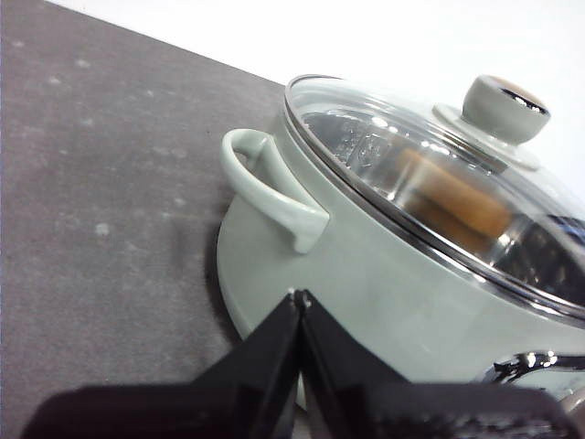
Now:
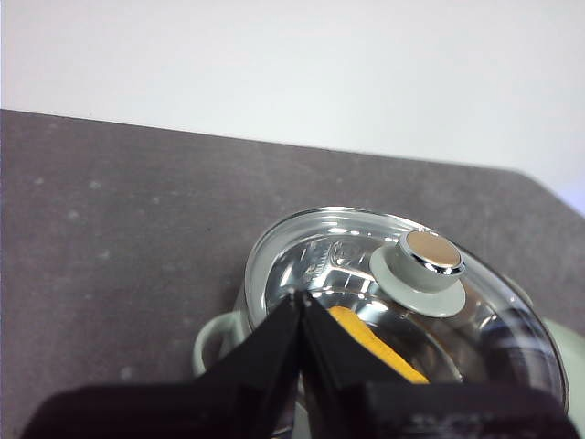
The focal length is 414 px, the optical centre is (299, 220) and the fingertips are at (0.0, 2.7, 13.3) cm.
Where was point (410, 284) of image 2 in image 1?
[485, 128]
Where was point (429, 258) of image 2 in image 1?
[517, 92]
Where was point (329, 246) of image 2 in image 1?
[359, 135]
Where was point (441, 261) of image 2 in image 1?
[529, 98]
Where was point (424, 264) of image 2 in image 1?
[513, 97]
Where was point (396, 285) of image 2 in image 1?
[468, 128]
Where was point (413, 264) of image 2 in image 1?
[499, 96]
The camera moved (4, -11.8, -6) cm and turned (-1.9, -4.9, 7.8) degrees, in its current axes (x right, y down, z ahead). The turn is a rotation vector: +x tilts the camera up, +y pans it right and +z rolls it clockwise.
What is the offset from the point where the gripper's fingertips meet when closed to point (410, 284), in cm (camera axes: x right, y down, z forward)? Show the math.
Same point in image 1: (485, 128)
Lens distortion: small
Without the rotation = (485, 128) rotated by (1.9, 4.9, -7.8) degrees = (515, 81)
Shift in y = 81 − 284 = -203 px
Pixels from centre = 81 − 220 = -139 px
Depth = (focal length × move down − pixels from centre × move ahead) / shift = (414 × (-11.8) − (-139) × (-6)) / (-203) = (-4885.2 − 834) / (-203) = -5719.2 / (-203) = 28.2 cm
Right of the camera = (x − centre x) × depth / focal length = (410 − 299) × 28.2 / 414 = 7.6 cm
Down from the camera = (y − centre y) × depth / focal length = (284 − 220) × 28.2 / 414 = 4.4 cm
From the fingertips = (right, down, depth) − fingertips = (7.6, 4.4, 28.2) − (0.0, 2.7, 13.3) = (7.6, 1.7, 14.9) cm
Would closing now pinch that exact spot? no
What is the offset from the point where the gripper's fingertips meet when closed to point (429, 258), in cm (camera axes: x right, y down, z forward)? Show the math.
Same point in image 1: (517, 92)
Lens distortion: small
Without the rotation = (517, 92) rotated by (1.9, 4.9, -7.8) degrees = (545, 37)
Shift in y = 37 − 258 = -221 px
Pixels from centre = 37 − 220 = -183 px
Depth = (focal length × move down − pixels from centre × move ahead) / shift = (414 × (-11.8) − (-183) × (-6)) / (-221) = (-4885.2 − 1098) / (-221) = -5983.2 / (-221) = 27.1 cm
Right of the camera = (x − centre x) × depth / focal length = (429 − 299) × 27.1 / 414 = 8.5 cm
Down from the camera = (y − centre y) × depth / focal length = (258 − 220) × 27.1 / 414 = 2.5 cm
From the fingertips = (right, down, depth) − fingertips = (8.5, 2.5, 27.1) − (0.0, 2.7, 13.3) = (8.5, -0.2, 13.8) cm
Would closing now pinch that exact spot? no
